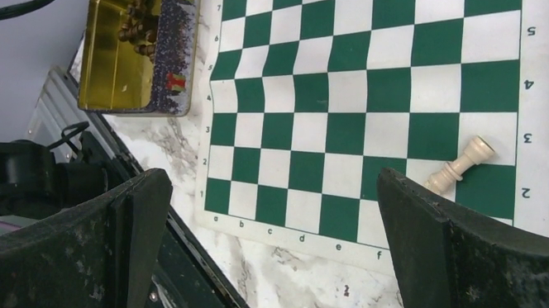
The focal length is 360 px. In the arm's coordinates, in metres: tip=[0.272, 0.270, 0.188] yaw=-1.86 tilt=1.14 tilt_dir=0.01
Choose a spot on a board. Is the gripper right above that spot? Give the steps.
Board: at (346, 87)
Where the gripper would land: (397, 183)
Offset right in the image ~ -0.038 m
Offset up in the image ~ 0.086 m
Image right, in the arm's axes = (cos(yaw), sin(yaw)) = (cos(-1.86), sin(-1.86)) = (-0.285, -0.958)
Image up, in the arm's axes = (-sin(yaw), cos(yaw)) = (0.958, -0.285)
Move = offset right * image right + offset up * image up = -0.038 * (-0.285, -0.958) + 0.086 * (0.958, -0.285) = (0.093, 0.012) m
New position = tip + move = (0.272, 0.270) + (0.093, 0.012) = (0.365, 0.282) m
Length of the move = sqrt(0.093**2 + 0.012**2) = 0.094 m
Lined up (within 0.02 m)? 0.094 >= 0.02, so no
